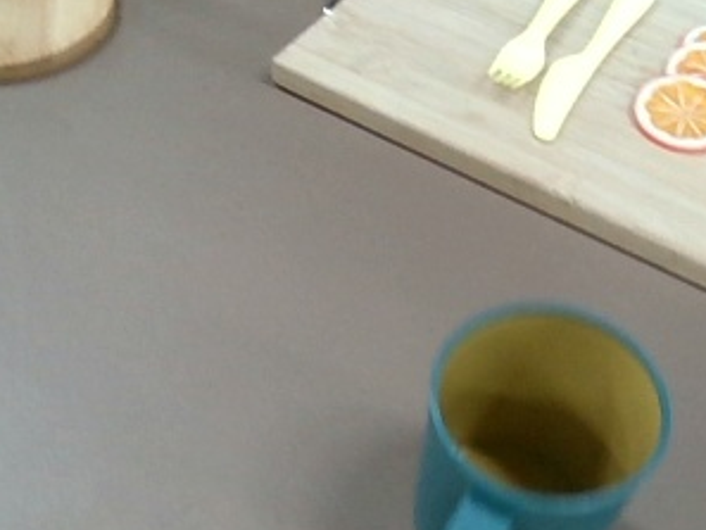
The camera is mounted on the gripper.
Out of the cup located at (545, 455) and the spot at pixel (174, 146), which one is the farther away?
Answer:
The spot at pixel (174, 146) is deeper.
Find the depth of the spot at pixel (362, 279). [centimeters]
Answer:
Its depth is about 46.6 cm.
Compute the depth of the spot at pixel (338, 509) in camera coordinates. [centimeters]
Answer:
The spot at pixel (338, 509) sits about 38.0 cm away.
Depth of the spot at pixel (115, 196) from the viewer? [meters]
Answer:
0.497 m.
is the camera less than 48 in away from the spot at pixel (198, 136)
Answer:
yes
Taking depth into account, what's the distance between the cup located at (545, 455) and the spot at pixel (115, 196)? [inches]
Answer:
I'd say 10.3 in.
